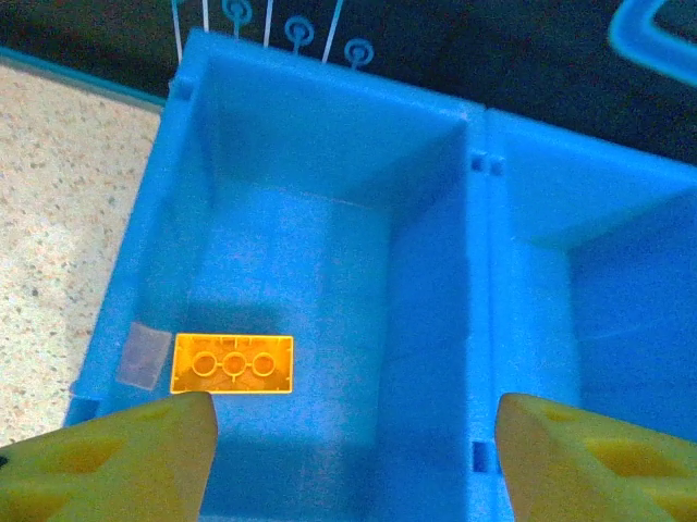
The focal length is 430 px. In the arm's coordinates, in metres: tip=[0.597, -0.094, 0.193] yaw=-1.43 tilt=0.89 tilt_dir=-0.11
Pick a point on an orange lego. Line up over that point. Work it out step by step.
Orange lego: at (233, 362)
Where the gripper would land: (270, 422)
Offset right in the picture: about -0.025 m
Offset up in the picture: about 0.031 m
Picture right, in the arm's axes = (cos(yaw), sin(yaw)) = (cos(-1.43), sin(-1.43)) = (0.140, -0.990)
Picture up, in the arm's axes = (-sin(yaw), cos(yaw)) = (0.990, 0.140)
Move = offset right * picture right + offset up * picture up = -0.025 * (0.140, -0.990) + 0.031 * (0.990, 0.140) = (0.027, 0.029) m
Target = tip + move = (0.597, -0.094) + (0.027, 0.029) = (0.624, -0.065) m
Length of the move = sqrt(0.027^2 + 0.029^2) = 0.040 m
Already lined up (within 0.02 m)? 0.040 >= 0.02, so no
